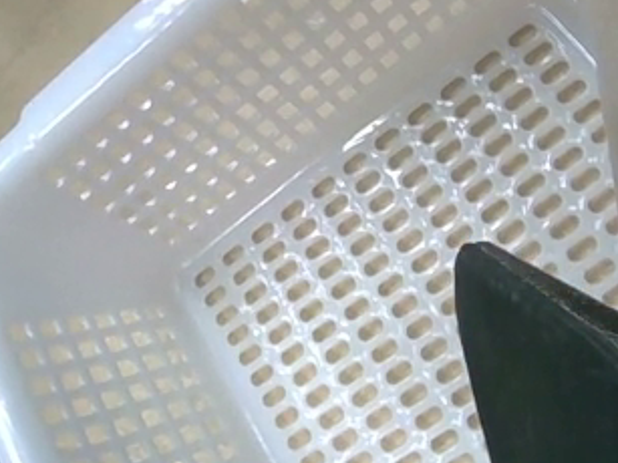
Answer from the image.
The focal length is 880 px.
Looking through the camera, the basket near [37, 156] is about 11 inches away.
Seen from the camera, the surface at [562, 238] lies at a depth of 13 inches.
In the real scene, the surface at [15, 37] and the basket near [37, 156] are separated by 7 inches, point to point.
